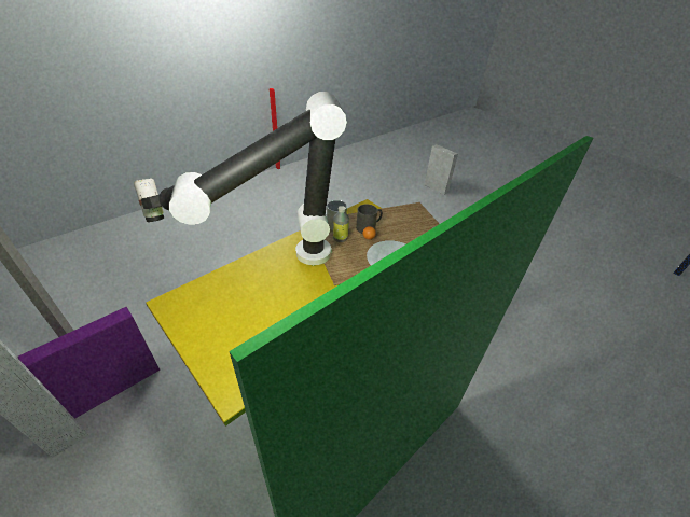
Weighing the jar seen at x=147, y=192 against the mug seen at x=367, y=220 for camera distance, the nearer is the jar.
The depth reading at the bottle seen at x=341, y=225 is 1.5 metres.
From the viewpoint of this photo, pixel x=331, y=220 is 1.6 metres away.
